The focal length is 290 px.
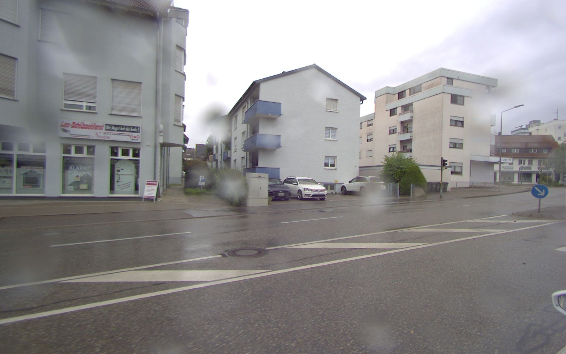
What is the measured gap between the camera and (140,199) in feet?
47.9

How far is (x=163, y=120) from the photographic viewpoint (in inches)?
646

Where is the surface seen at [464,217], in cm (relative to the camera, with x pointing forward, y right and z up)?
(1088, 671, -138)

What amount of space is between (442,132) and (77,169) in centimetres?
3856

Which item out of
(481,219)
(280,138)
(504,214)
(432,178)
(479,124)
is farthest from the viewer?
(479,124)

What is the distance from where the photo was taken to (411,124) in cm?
4165

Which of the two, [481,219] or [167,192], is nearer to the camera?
[481,219]

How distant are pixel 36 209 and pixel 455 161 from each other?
42.1 metres

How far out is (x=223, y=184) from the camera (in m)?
18.8

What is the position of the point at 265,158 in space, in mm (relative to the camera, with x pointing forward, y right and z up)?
(25267, -1727, 1757)

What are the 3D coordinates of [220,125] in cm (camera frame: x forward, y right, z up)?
(4213, -933, 752)

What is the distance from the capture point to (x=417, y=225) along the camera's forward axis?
29.6 feet

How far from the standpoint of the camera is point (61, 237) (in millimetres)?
14012

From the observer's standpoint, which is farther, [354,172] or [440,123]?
[440,123]

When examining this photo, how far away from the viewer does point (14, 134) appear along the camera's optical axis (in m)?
13.2

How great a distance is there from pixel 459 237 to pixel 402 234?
137cm

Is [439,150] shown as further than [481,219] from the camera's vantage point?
Yes

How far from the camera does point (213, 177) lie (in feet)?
87.7

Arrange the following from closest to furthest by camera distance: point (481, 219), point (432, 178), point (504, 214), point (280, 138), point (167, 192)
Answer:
1. point (481, 219)
2. point (504, 214)
3. point (167, 192)
4. point (280, 138)
5. point (432, 178)

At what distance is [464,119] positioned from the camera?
127ft

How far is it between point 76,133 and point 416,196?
77.1ft

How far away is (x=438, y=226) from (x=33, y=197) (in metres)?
17.0

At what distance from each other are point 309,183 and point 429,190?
1475 centimetres
